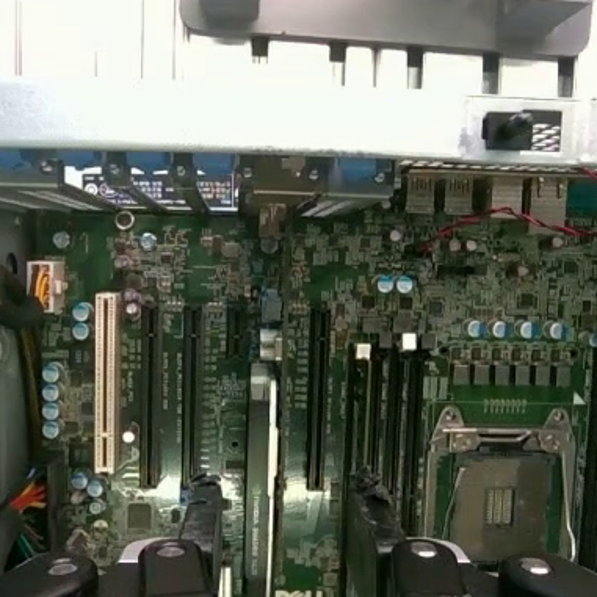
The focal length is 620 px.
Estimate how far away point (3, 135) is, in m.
0.15
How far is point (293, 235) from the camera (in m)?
0.30
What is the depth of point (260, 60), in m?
0.31
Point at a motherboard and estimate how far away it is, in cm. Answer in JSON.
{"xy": [394, 350], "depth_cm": 30.0}
